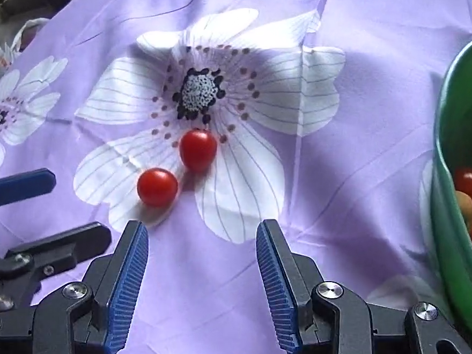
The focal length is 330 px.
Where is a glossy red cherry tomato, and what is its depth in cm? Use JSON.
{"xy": [157, 185], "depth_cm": 22.4}
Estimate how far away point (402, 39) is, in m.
0.25
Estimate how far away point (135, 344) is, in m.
0.16
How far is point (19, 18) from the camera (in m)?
1.89
